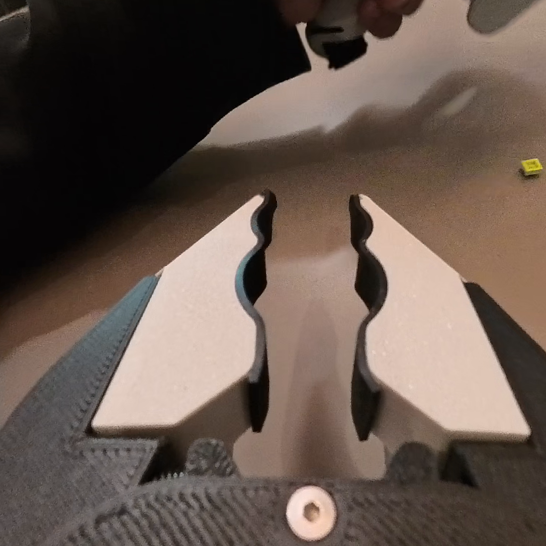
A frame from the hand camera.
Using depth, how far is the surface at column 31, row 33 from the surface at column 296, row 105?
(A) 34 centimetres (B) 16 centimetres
B
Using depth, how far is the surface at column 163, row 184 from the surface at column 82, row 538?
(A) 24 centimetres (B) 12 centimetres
A
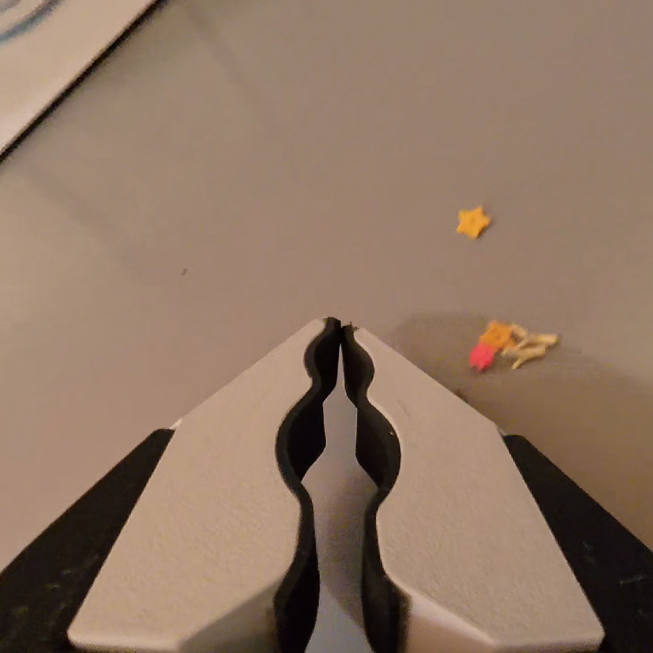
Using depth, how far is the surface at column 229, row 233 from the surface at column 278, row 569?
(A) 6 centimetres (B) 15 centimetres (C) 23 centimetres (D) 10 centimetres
B
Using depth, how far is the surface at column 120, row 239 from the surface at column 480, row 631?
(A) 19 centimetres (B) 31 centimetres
A
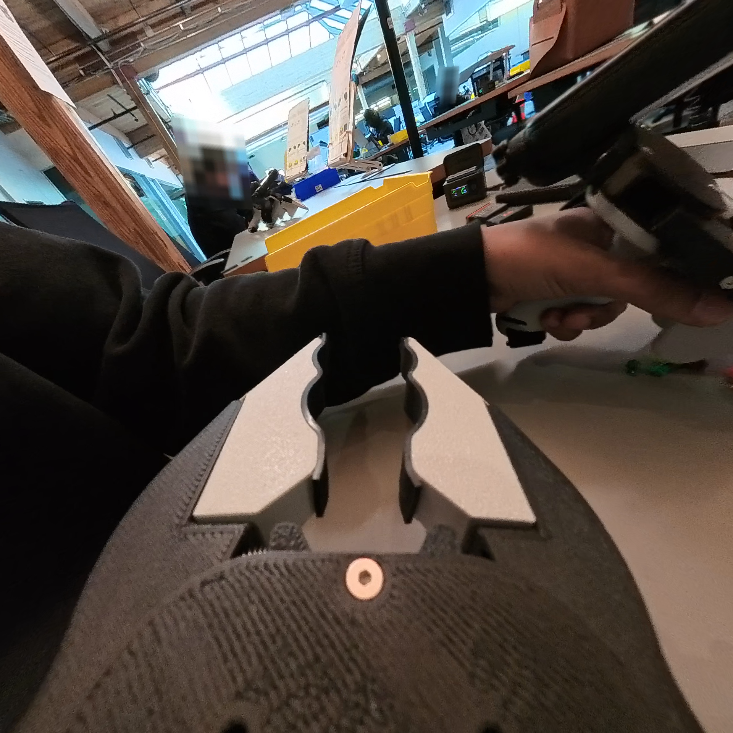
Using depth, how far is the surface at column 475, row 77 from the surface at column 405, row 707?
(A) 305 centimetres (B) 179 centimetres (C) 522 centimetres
A
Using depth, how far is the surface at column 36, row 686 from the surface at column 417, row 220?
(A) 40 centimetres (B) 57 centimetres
B
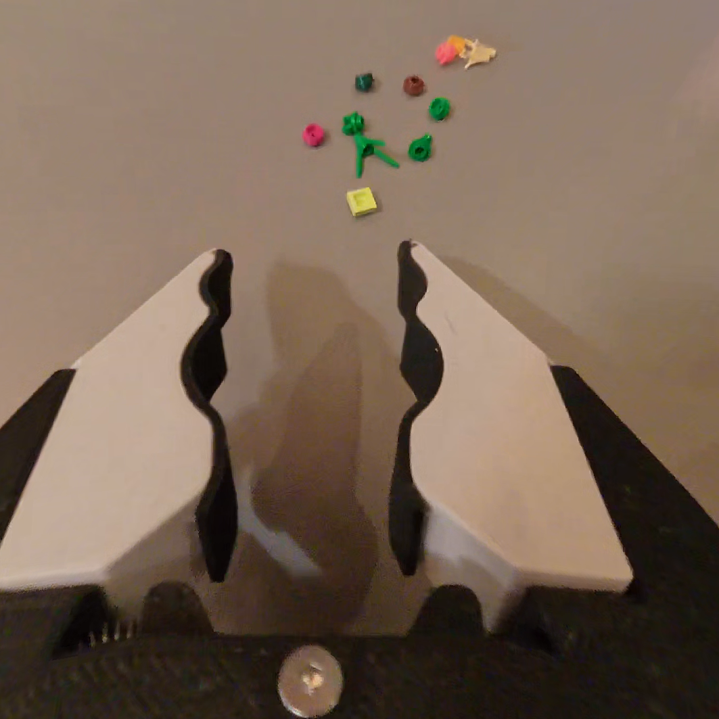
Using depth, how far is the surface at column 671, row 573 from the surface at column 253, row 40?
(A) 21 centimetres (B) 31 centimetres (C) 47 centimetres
A
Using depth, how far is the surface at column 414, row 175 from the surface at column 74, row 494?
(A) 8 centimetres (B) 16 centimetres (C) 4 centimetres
B
